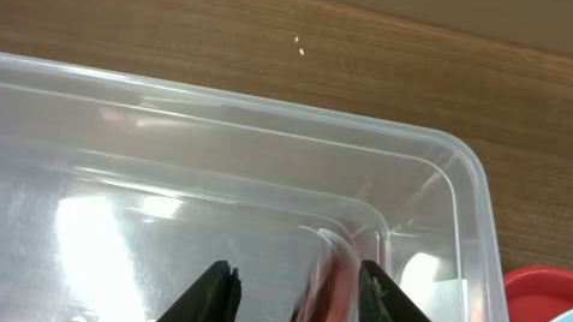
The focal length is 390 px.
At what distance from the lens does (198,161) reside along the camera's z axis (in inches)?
8.62

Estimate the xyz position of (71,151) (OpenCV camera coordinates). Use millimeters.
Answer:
(-132, -6, 242)

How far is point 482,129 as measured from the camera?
0.275 m

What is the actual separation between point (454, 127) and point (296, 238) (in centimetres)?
14.0

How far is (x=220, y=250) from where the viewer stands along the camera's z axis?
22.9cm

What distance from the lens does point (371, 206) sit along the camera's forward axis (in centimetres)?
23.3

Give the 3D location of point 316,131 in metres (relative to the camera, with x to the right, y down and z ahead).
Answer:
(0.012, -0.012, 0.156)

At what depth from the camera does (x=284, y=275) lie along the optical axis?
0.225 m

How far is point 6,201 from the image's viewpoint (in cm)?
23.5

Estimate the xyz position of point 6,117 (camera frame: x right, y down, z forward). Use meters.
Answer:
(-0.150, -0.024, 0.211)

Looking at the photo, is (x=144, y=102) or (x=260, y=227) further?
(x=260, y=227)

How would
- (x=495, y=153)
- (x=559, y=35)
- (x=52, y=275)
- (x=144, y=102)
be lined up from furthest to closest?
(x=559, y=35), (x=495, y=153), (x=52, y=275), (x=144, y=102)

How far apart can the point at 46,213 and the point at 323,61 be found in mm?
208

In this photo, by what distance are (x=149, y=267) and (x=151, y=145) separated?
70 millimetres

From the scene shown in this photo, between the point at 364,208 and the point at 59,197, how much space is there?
18.3 centimetres

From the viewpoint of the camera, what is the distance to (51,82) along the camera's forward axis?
0.163 meters

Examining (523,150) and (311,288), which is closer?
(311,288)

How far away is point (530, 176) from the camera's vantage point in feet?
0.857

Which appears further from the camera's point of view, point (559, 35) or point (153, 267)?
point (559, 35)

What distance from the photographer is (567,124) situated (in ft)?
0.917

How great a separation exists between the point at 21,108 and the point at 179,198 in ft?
0.310

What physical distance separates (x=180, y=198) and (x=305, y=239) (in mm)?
80

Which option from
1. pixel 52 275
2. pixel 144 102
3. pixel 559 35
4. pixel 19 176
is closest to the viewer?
pixel 144 102
